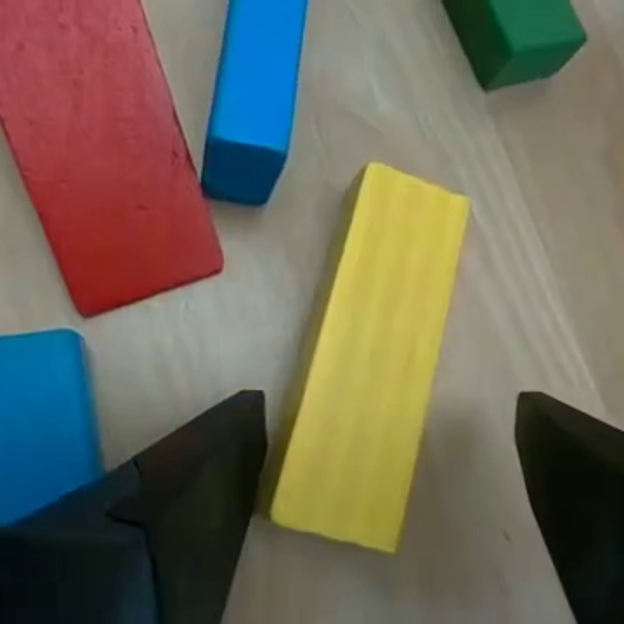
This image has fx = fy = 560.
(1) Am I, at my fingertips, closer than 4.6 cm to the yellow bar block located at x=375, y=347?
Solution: yep
